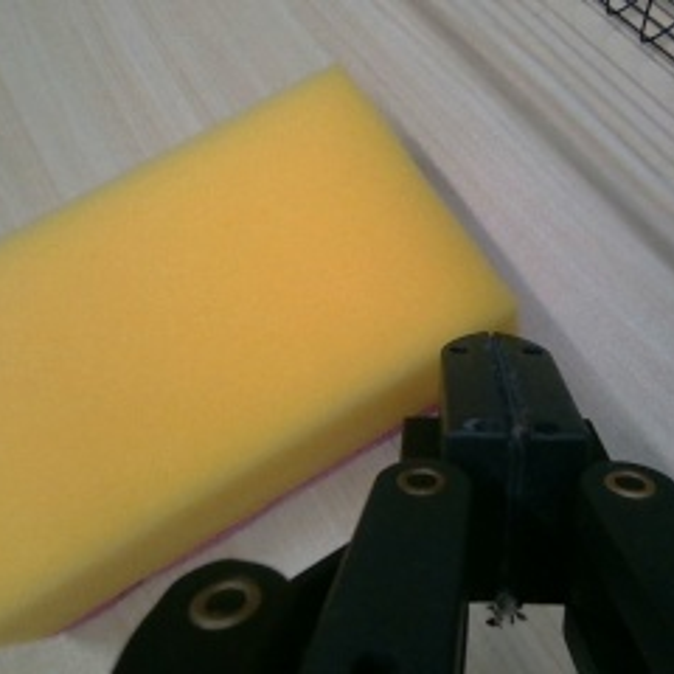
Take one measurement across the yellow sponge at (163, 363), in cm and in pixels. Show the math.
Physical span ≈ 7.2 cm
Edges: (78, 199), (243, 516)
Span in the image = √((243 - 78)² + (516 - 199)²) = 357 px
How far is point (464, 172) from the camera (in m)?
0.150
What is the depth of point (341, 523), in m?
0.123
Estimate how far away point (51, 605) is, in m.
0.103
